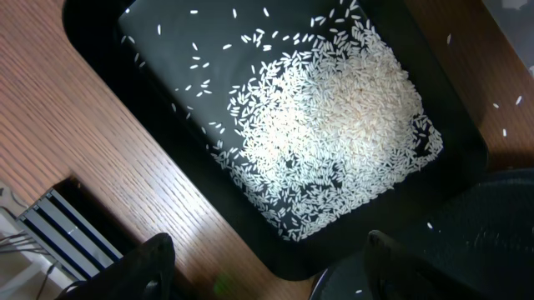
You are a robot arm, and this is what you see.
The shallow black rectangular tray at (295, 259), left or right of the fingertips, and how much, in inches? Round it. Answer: right by 1
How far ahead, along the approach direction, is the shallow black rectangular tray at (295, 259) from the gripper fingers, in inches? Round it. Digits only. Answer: 4
